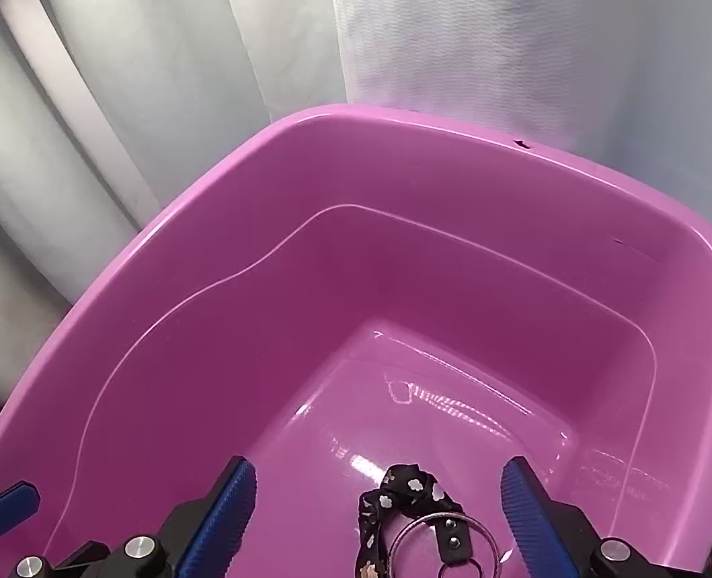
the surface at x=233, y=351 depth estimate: 10.0 inches.
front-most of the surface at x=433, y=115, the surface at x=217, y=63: The surface at x=433, y=115.
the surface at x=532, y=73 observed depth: 5.4 inches.
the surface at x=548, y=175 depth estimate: 6.3 inches.
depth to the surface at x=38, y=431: 6.2 inches.
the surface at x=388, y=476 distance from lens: 9.4 inches.
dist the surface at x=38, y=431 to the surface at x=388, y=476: 8.3 inches.
